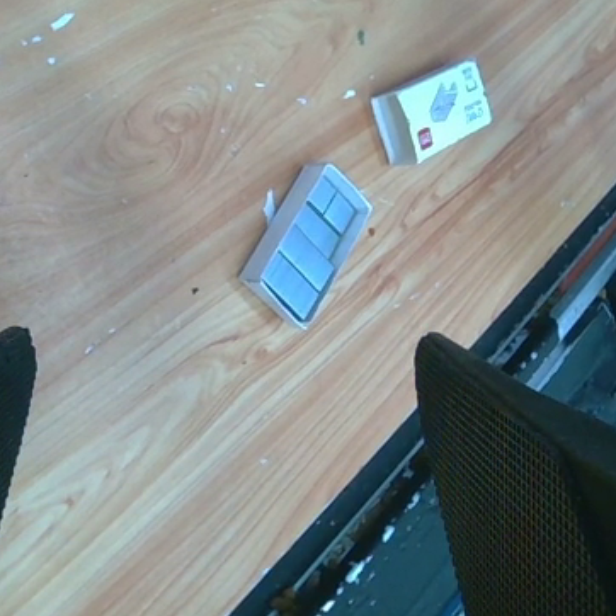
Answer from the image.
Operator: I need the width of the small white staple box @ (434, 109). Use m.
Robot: Around 0.031 m
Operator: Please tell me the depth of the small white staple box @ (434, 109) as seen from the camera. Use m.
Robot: Around 0.309 m
